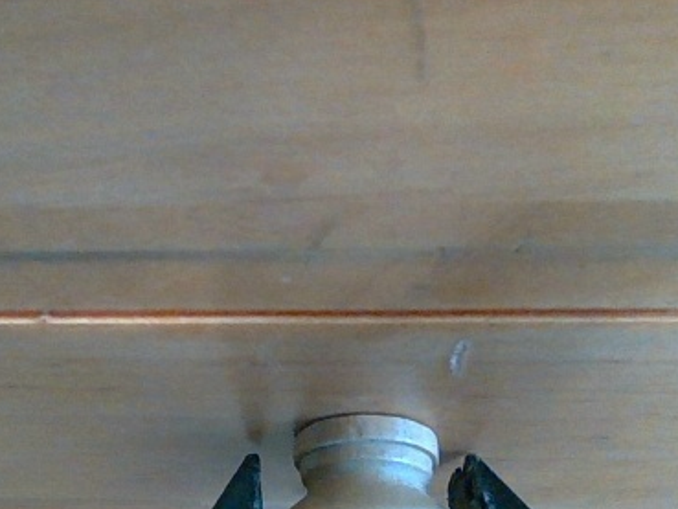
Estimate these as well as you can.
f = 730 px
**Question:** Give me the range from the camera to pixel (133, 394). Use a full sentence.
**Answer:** From the lens, pixel (133, 394) is about 0.079 m away.

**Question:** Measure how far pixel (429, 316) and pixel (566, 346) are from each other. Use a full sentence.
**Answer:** A string stretched from pixel (429, 316) to pixel (566, 346) would measure 0.014 m.

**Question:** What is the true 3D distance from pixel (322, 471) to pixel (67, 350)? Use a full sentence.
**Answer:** A straight line from pixel (322, 471) to pixel (67, 350) would be 0.033 m long.

